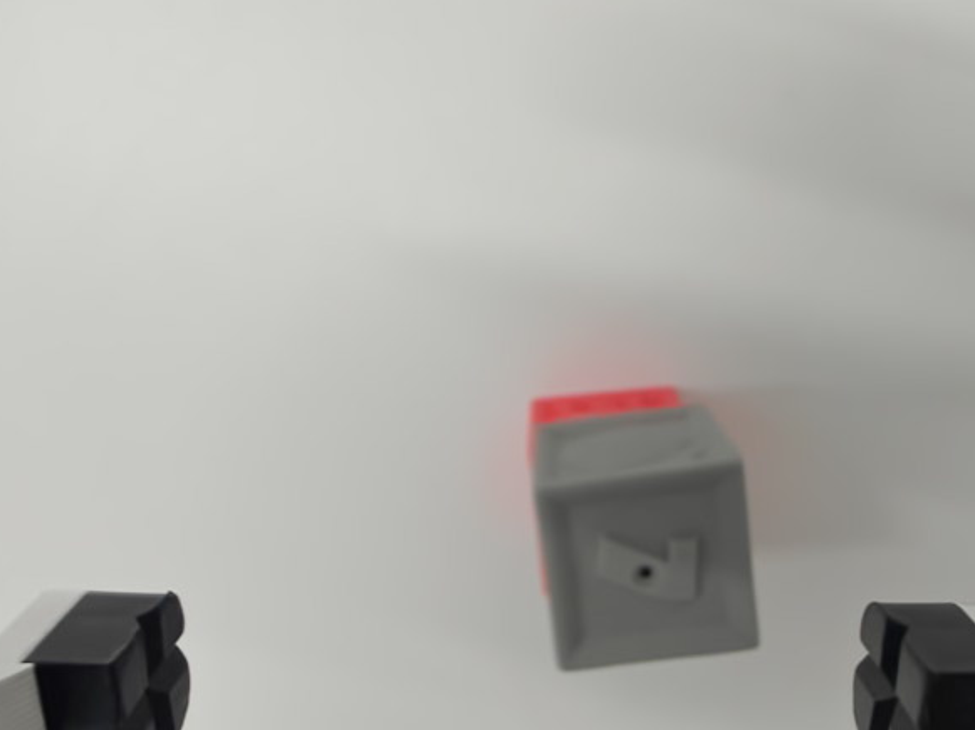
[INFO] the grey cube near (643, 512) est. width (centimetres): 5
